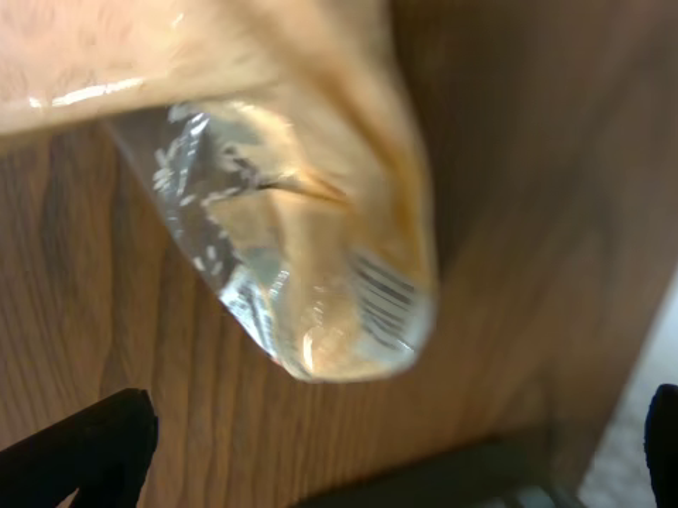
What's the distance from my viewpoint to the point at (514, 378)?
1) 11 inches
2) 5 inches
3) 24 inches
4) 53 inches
1) 11 inches
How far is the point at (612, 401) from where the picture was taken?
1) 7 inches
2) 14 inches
2) 14 inches
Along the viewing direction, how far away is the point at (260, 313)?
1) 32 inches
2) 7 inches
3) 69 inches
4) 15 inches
2) 7 inches
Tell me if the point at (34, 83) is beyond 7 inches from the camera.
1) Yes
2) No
2) No
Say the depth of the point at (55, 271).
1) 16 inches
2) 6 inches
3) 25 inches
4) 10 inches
2) 6 inches
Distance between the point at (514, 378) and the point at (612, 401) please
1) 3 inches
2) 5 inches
2) 5 inches
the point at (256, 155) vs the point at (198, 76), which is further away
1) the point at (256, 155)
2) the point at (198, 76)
1) the point at (256, 155)
